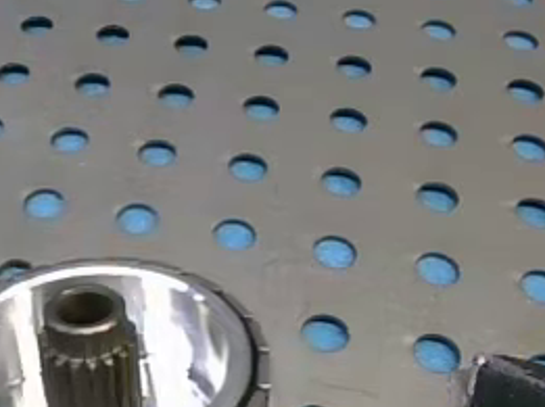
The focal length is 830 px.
### Depth-wise, point (397,401) or point (126,78): which comes first?
point (397,401)

### Say the depth of point (498,149).
around 15.4 cm

### how far between point (126,78) and point (61,40)
around 1.8 cm

### Please tell me the depth of point (452,17) as seen from the camera.
around 18.1 cm

### Let me know the depth of point (65,130).
around 14.5 cm

